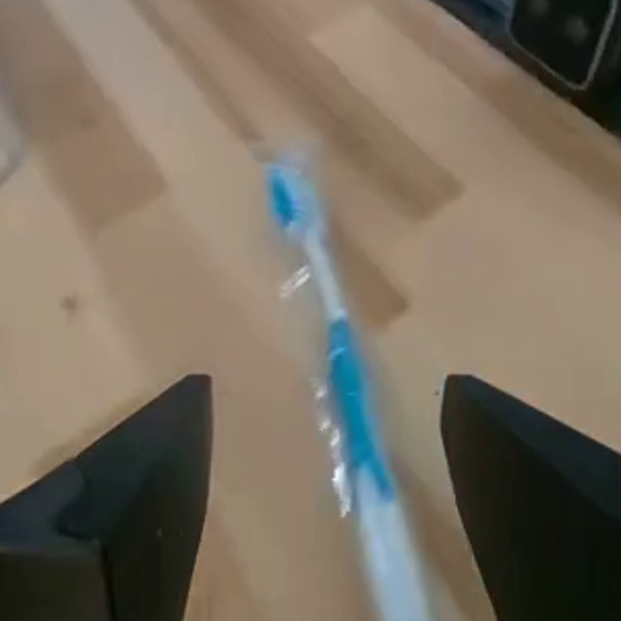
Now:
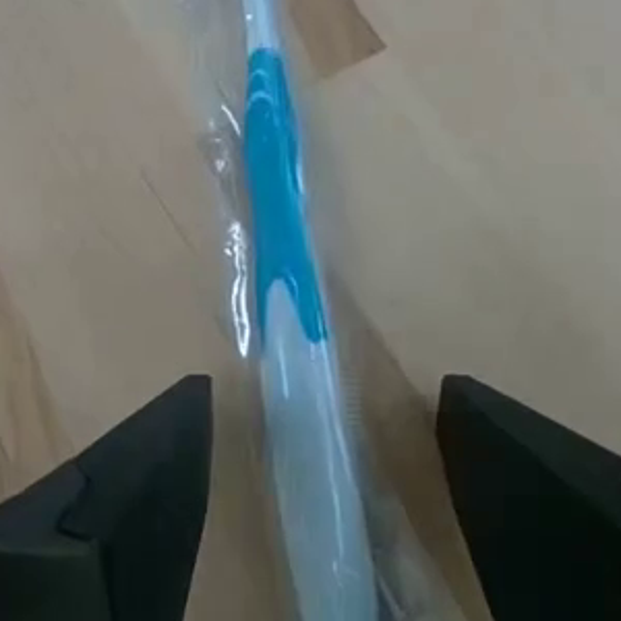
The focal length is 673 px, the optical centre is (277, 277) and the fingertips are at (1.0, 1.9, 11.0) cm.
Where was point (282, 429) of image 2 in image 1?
[375, 564]
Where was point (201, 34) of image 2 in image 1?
[300, 320]
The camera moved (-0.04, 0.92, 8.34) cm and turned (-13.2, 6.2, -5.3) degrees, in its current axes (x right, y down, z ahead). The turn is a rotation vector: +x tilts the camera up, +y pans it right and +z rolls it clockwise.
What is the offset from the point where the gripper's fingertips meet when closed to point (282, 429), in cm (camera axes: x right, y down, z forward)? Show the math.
Same point in image 1: (375, 564)
Lens distortion: small
Without the rotation = (375, 564) rotated by (13.2, -6.2, 5.3) degrees = (279, 397)
Disparity in y = 397 − 429 = -32 px
Pixels from centre = 397 − 277 = 120 px
Depth = (focal length × move down − pixels from centre × move ahead) / disparity = (673 × 0.92 − 120 × 8.34) / (-32) = (619.16 − 1000.8) / (-32) = -381.64 / (-32) = 11.9 cm
Right of the camera = (x − centre x) × depth / focal length = (282 − 277) × 11.9 / 673 = 0.1 cm
Down from the camera = (y − centre y) × depth / focal length = (429 − 277) × 11.9 / 673 = 2.7 cm
Offset = (right, down, depth) − fingertips = (0.1, 2.7, 11.9) − (1.0, 1.9, 11.0) = (-0.9, 0.8, 0.9) cm
Would closing now pinch that exact spot? maybe
